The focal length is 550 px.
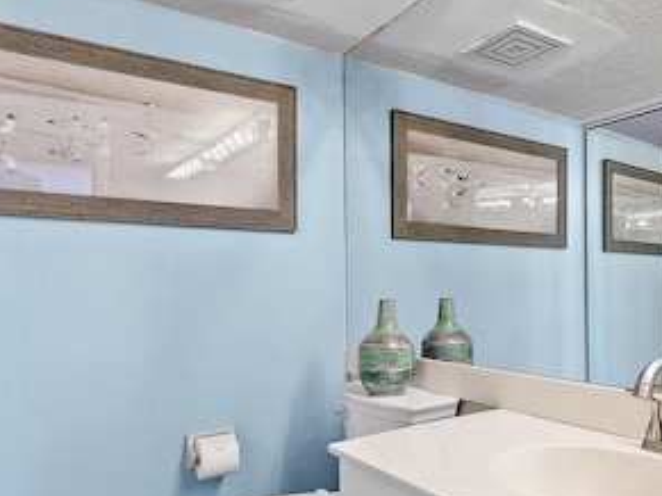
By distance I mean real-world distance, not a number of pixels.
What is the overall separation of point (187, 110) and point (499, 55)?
1055 mm

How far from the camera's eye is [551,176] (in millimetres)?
1557

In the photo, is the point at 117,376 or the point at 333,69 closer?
the point at 117,376

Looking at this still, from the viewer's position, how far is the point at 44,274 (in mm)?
1776

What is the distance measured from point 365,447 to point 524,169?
1.00 m

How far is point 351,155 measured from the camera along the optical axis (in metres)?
2.23

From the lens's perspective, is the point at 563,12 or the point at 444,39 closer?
the point at 563,12

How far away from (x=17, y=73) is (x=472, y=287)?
1527 mm

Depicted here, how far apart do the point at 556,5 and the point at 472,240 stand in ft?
2.42

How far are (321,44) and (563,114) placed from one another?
41.9 inches

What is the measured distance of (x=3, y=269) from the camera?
1.73 meters

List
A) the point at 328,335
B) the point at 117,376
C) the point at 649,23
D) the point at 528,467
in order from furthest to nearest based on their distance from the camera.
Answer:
the point at 328,335, the point at 117,376, the point at 649,23, the point at 528,467

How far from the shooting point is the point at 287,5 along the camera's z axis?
1.95 metres

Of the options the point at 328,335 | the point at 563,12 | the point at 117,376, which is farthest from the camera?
the point at 328,335

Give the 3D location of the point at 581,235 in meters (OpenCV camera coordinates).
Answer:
(0.70, -0.03, 1.45)

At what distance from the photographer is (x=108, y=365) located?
5.97ft

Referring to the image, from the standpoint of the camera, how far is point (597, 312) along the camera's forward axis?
1.36 metres

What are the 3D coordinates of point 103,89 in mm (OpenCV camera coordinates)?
(-694, -482, 1893)

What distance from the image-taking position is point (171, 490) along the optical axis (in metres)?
1.86

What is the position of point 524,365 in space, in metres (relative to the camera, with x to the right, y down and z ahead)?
(0.56, 0.34, 1.49)

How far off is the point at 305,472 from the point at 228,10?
1.68 m

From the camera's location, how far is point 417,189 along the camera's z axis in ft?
6.59

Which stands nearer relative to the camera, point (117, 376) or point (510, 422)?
point (510, 422)
